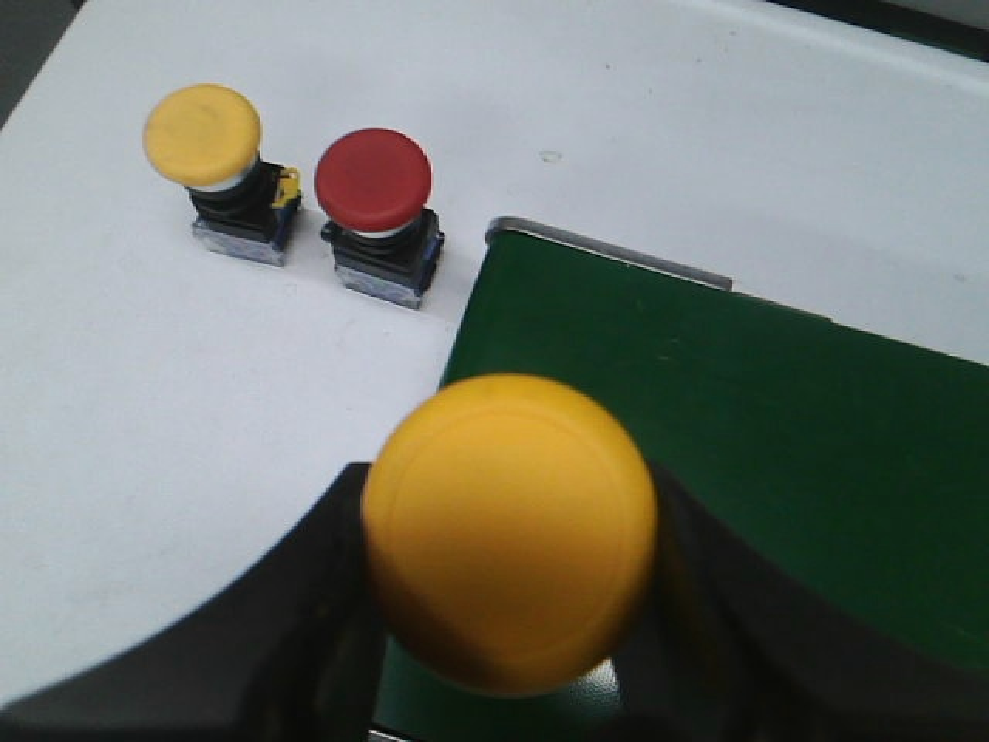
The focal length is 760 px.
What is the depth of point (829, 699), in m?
0.061
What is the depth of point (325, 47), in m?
0.356
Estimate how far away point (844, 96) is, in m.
0.353
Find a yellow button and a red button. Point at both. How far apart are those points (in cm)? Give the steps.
Yellow button: at (204, 130), depth ≈ 25.2 cm
Red button: at (373, 173), depth ≈ 24.8 cm
Gap across the image ≈ 5.8 cm
Depth gap = 25.2 − 24.8 = 0.4 cm
Distance = √(gap across the image² + depth gap²) = √(5.8² + 0.4²) = 5.8 cm
